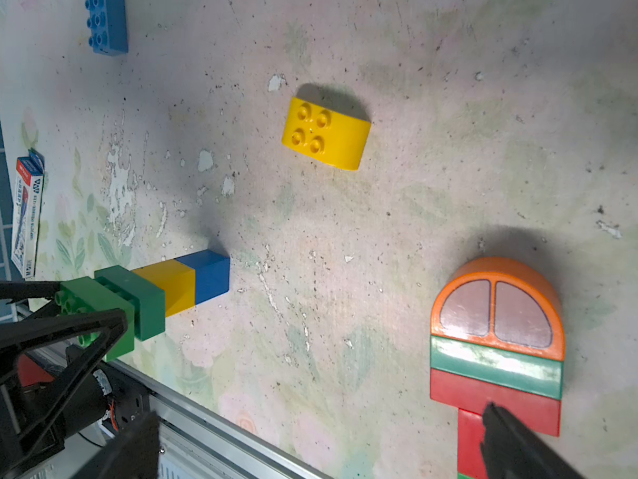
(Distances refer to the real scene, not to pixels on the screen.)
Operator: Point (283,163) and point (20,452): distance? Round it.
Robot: 22 cm.
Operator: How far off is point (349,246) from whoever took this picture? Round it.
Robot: 26 cm.
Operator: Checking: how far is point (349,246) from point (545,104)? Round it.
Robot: 14 cm.
